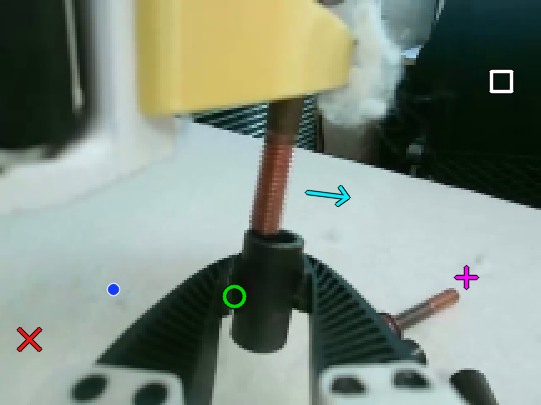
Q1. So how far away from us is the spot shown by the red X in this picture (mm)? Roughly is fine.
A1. Close to 238 millimetres.

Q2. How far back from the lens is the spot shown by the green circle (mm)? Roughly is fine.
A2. About 122 millimetres from the camera.

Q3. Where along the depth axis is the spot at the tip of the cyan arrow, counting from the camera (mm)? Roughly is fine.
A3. 422 millimetres, roughly.

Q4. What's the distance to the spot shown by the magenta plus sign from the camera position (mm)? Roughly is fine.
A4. Looks like 296 millimetres.

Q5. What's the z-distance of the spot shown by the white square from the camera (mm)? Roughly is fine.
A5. Somewhere near 643 millimetres.

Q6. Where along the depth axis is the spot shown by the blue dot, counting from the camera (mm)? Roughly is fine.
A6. Maybe 282 millimetres.

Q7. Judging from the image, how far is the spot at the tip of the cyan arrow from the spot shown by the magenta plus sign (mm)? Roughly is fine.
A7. About 157 millimetres apart.

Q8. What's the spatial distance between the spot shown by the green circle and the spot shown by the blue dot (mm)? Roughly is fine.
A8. I get 196 millimetres.

